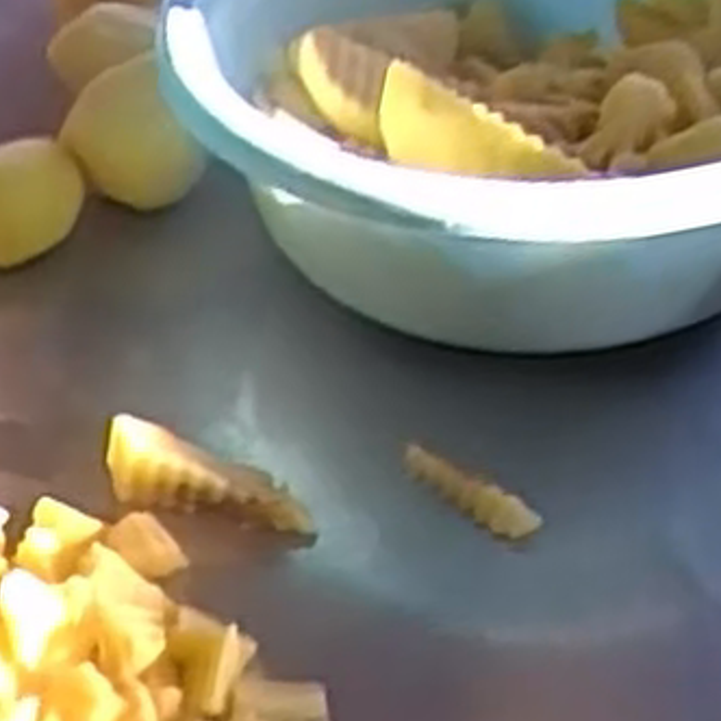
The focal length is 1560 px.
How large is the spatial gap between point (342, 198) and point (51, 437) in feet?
0.467

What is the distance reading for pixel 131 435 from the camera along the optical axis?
1.719ft

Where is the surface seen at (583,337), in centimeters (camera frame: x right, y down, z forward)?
(7.8, -0.7, 56.3)

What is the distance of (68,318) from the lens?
0.629m

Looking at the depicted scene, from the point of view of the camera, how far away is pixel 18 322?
2.036 ft

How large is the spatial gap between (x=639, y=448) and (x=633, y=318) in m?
0.052

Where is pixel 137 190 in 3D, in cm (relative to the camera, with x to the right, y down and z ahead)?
(-9.3, -7.1, 65.4)

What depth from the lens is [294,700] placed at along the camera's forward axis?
0.459m

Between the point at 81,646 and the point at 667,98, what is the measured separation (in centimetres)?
29.2

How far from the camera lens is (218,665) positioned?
458mm

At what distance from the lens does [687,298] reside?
55.2cm

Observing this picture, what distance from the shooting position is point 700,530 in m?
0.550

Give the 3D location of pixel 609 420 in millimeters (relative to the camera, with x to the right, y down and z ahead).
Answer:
(90, 22, 577)

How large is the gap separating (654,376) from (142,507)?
0.626ft

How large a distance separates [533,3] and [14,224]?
24.5 centimetres

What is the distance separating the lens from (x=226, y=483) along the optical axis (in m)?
0.518

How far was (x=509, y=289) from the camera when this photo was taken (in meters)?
0.530
